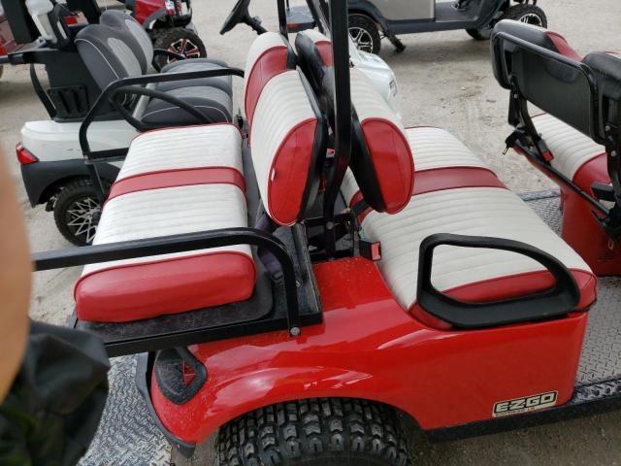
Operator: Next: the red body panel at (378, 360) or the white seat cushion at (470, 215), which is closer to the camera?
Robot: red body panel
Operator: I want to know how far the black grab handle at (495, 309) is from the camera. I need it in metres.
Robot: 1.93
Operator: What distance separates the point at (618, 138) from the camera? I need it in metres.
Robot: 2.13
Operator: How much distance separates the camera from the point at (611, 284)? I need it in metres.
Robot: 2.56
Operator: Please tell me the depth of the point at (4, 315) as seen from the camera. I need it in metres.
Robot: 1.13
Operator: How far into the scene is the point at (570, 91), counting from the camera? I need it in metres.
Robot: 2.30
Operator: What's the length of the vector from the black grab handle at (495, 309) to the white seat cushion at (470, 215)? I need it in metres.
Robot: 0.34
